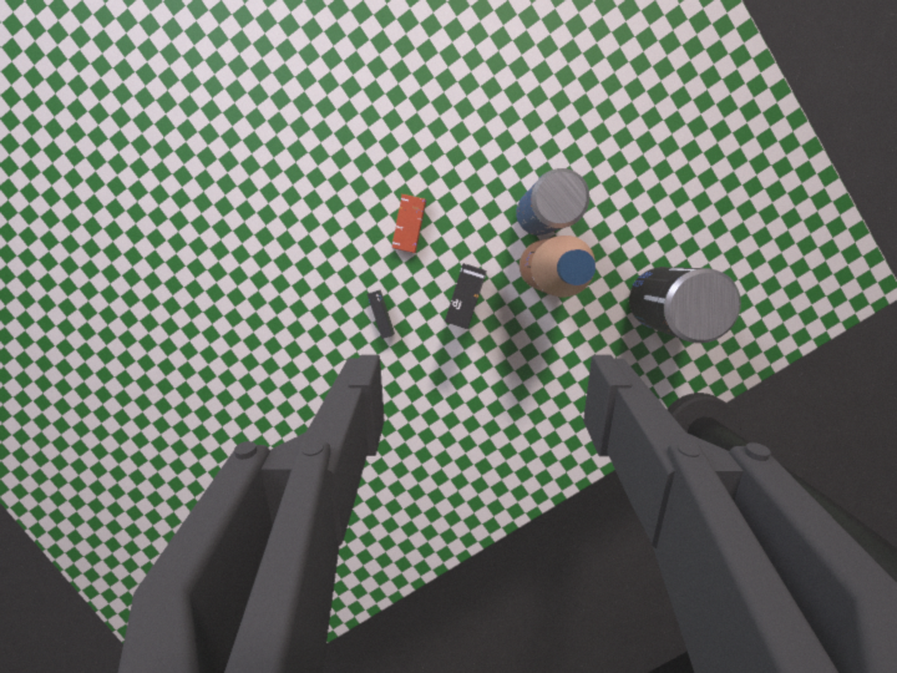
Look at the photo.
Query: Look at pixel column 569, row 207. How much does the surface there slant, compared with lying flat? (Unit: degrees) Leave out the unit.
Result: 0
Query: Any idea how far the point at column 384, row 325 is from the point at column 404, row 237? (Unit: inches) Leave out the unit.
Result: 4
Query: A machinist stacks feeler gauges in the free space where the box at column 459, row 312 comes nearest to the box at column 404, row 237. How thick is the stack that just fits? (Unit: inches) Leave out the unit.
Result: 2
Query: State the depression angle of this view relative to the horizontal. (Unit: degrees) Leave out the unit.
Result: 81
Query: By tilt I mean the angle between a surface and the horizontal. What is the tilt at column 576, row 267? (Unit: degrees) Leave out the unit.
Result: 0
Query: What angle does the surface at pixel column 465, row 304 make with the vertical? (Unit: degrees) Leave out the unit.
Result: 90
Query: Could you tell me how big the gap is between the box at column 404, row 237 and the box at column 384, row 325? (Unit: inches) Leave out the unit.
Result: 2
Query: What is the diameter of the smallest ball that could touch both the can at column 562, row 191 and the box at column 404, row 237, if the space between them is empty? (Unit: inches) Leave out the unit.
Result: 4
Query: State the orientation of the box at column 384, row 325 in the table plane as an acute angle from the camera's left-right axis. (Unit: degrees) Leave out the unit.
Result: 73
